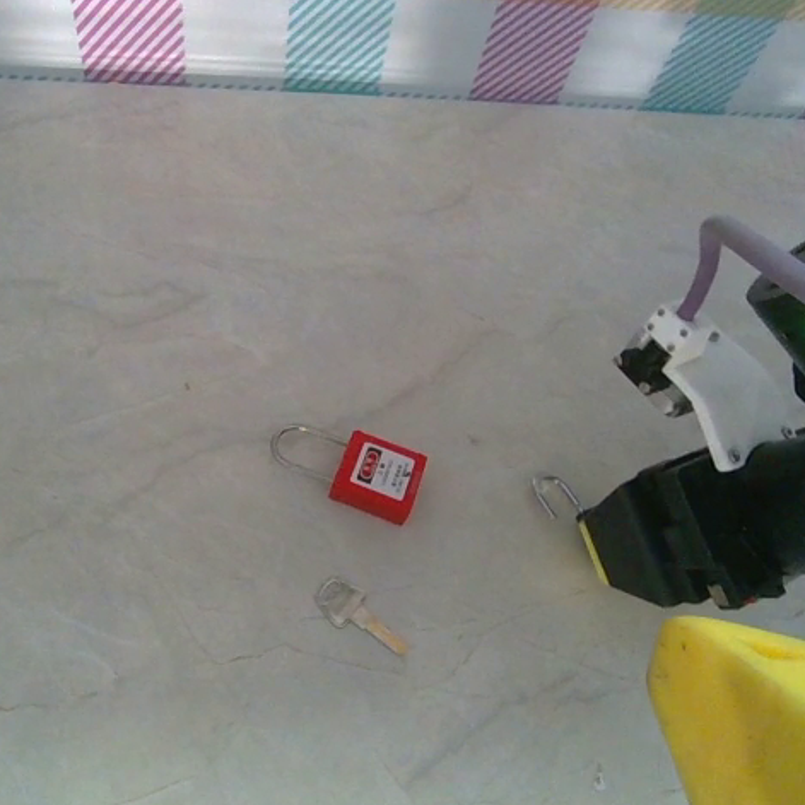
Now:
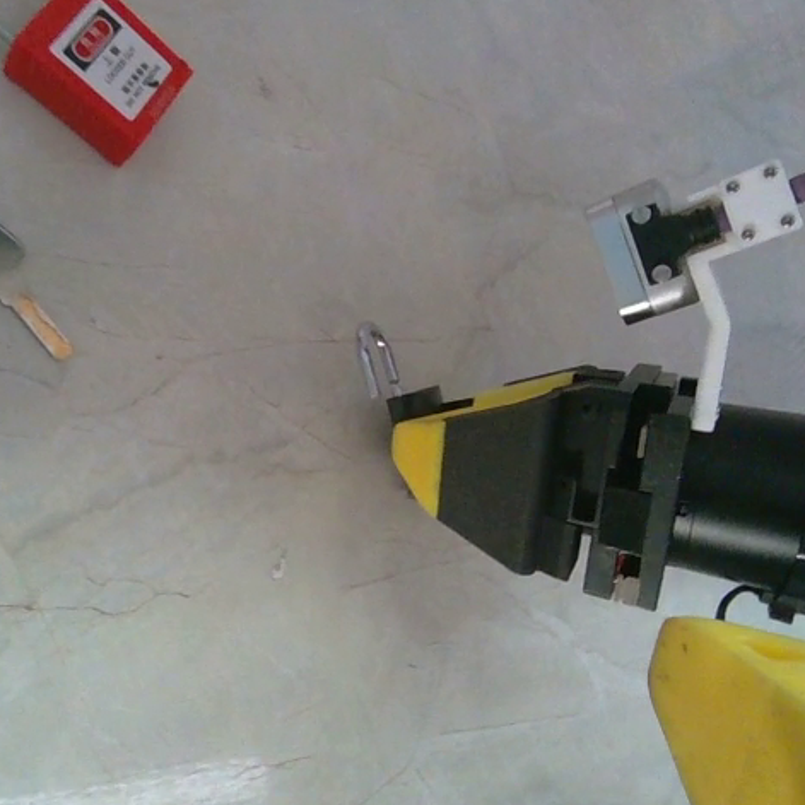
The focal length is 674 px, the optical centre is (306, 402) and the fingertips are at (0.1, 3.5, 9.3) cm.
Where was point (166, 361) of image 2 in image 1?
[466, 638]
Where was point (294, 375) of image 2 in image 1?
[560, 625]
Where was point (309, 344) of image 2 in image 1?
[564, 599]
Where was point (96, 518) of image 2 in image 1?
[451, 758]
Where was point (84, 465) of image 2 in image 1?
[434, 722]
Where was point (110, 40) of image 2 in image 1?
[378, 461]
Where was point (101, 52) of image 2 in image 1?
[375, 469]
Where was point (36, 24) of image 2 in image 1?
[341, 469]
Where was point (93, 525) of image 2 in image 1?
[450, 764]
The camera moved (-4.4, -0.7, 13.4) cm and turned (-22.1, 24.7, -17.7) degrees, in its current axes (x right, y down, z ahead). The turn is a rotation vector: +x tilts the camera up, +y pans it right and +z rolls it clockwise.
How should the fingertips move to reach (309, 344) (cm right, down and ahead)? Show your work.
Same point in image 1: (564, 599)
Lens distortion: small
With the camera's turn undone = (564, 599) rotated by (22.1, -24.7, 17.7) degrees = (233, 349)
Shift in x = 233 − 309 = -76 px
Pixels from centre = 233 − 306 = -73 px
Depth = (focal length × move right − pixels from centre × move ahead) / shift = (674 × (-4.4) − (-73) × 13.4) / (-76) = (-2965.6 − (-978.2)) / (-76) = -1987.4 / (-76) = 26.2 cm
Right of the camera = (x − centre x) × depth / focal length = (309 − 306) × 26.2 / 674 = 0.1 cm
Down from the camera = (y − centre y) × depth / focal length = (344 − 402) × 26.2 / 674 = -2.3 cm
From the fingertips = (right, down, depth) − fingertips = (0.1, -2.3, 26.2) − (0.1, 3.5, 9.3) = (0.0, -5.8, 16.9) cm
Is that point where the fingertips would close? no
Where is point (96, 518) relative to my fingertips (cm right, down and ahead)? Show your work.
Same point in image 1: (451, 758)
Lens distortion: too large to triangulate
Estimated depth ≈ 21.4 cm
Right of the camera = (x − centre x) × depth / focal length = (96 − 306) × 21.4 / 674 = -6.7 cm
Down from the camera = (y − centre y) × depth / focal length = (518 − 402) × 21.4 / 674 = 3.7 cm
From the fingertips = (right, down, depth) − fingertips = (-6.7, 3.7, 21.4) − (0.1, 3.5, 9.3) = (-6.8, 0.2, 12.1) cm
Is that point where the fingertips would close? no
